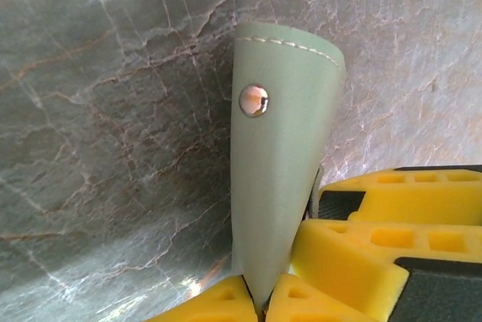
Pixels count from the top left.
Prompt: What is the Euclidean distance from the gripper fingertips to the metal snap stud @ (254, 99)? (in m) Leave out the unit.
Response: 0.054

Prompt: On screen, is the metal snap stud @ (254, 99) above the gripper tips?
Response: yes

